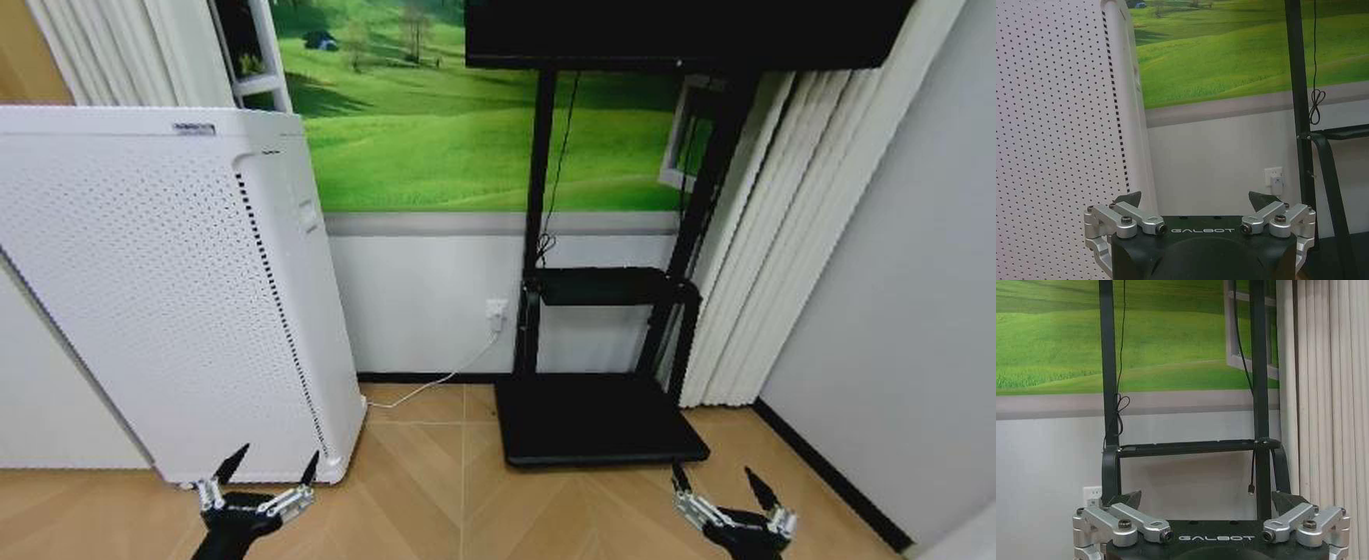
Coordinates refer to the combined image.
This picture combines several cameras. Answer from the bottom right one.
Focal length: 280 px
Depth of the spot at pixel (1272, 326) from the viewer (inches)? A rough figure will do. 43
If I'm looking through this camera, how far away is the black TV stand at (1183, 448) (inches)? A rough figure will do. 30
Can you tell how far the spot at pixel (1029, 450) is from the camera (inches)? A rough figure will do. 39
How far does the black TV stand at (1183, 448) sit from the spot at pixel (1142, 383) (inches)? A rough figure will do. 15
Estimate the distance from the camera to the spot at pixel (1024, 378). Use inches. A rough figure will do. 39
